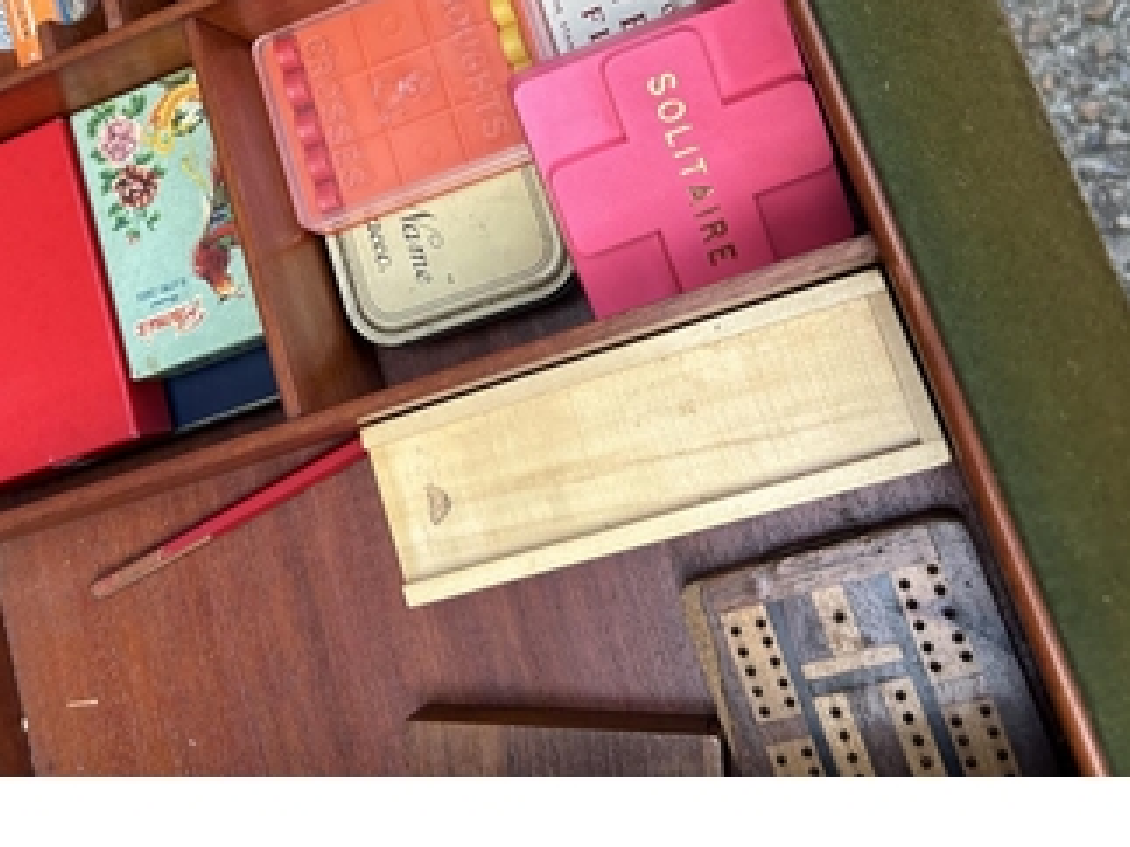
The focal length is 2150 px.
Q: distance between the red pencil @ [232, 516] and the floral patterned box @ [166, 225]?

10.4 cm.

In this image, which is closer: the red box @ [5, 320] or the point at [746, 442]?

The point at [746, 442].

Is the wooden slide-top box @ [659, 439] more distant from the camera than 40 cm? Return a boolean.

True

What depth would a depth sensor at the camera report for the red pencil?

74.9 cm.

Estimate the real-world distance between the wooden slide-top box @ [659, 439] and the pink solitaire box @ [683, 152].

9.1 cm.

Could you estimate how far the pink solitaire box @ [683, 152] is from the camera?

67.0 cm.

